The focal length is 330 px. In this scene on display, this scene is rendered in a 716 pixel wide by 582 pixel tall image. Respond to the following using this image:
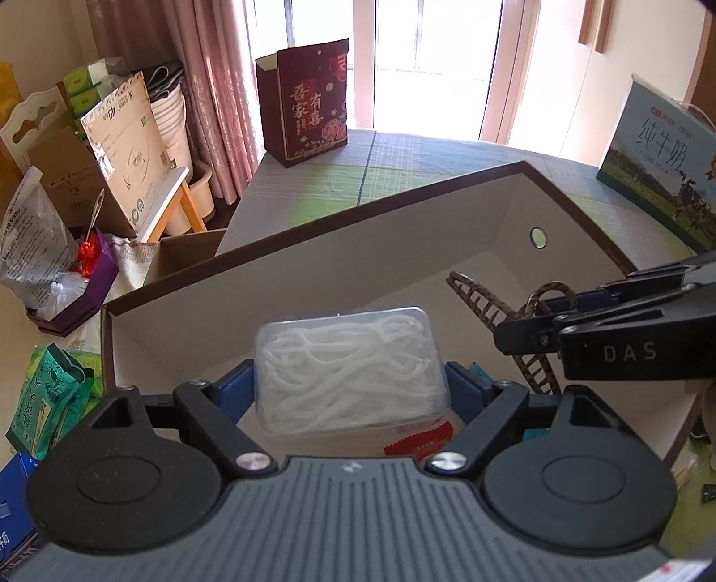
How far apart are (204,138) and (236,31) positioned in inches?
19.09

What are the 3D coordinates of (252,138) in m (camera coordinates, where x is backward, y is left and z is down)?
(-1.342, 0.443, -0.655)

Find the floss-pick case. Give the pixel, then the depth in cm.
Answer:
(349, 354), 14.2 cm

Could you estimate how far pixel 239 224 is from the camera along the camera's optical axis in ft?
1.205

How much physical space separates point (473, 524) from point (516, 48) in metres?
1.638

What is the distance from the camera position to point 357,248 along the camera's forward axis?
23.2cm

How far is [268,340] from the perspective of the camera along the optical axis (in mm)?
144

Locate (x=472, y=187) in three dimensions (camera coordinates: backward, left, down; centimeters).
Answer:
(-24.0, -9.3, -7.6)

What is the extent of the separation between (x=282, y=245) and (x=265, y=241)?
0.011 metres

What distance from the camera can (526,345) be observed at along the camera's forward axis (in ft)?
0.493

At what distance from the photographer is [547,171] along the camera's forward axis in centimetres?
45.1

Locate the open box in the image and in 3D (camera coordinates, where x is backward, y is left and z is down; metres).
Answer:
(515, 211), at (-0.283, -0.154, -0.070)

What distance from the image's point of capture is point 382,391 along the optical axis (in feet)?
0.439

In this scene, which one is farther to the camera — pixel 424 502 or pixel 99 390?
pixel 99 390

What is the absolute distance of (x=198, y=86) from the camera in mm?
1052

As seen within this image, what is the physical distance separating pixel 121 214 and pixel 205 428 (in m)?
0.945

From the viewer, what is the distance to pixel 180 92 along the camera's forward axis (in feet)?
3.268

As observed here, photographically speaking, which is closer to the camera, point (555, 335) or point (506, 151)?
point (555, 335)

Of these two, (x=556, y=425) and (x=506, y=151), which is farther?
(x=506, y=151)
